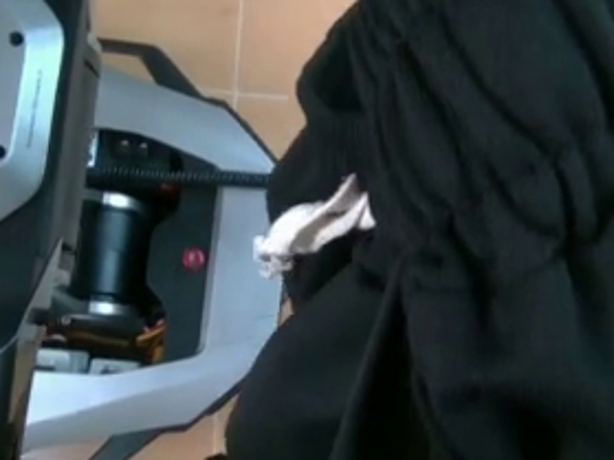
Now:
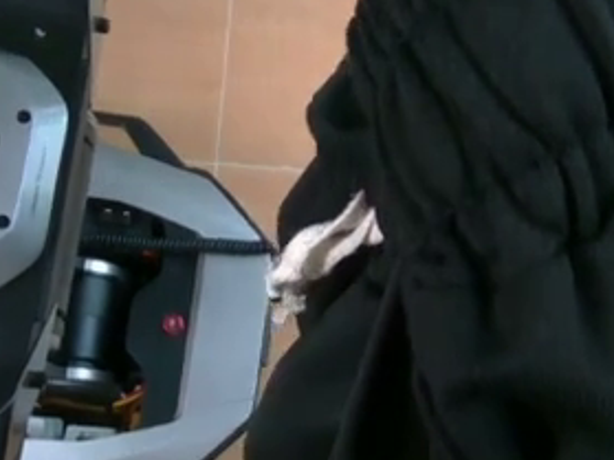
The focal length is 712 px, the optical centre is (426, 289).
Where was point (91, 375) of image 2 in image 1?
[113, 309]
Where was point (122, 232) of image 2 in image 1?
[139, 164]
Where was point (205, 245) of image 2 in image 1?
[224, 178]
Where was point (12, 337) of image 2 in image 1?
[13, 274]
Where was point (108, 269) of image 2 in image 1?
[127, 203]
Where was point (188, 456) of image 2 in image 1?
[211, 390]
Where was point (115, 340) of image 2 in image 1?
[136, 274]
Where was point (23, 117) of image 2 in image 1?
[15, 40]
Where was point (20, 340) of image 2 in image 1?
[23, 276]
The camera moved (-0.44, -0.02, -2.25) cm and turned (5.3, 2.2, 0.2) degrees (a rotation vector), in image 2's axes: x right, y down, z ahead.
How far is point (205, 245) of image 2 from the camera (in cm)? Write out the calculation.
Same point in image 1: (224, 178)
Lens distortion: small
With the camera's turn undone = (224, 178) rotated by (-5.3, -2.2, -0.2) degrees = (196, 245)
Shift in x = 196 - 205 = -9 px, too small to triangulate
Depth by eye ~ 99.9 cm
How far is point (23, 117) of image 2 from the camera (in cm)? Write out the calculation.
Same point in image 1: (15, 40)
Lens distortion: too large to triangulate
Depth by eye ~ 38.6 cm
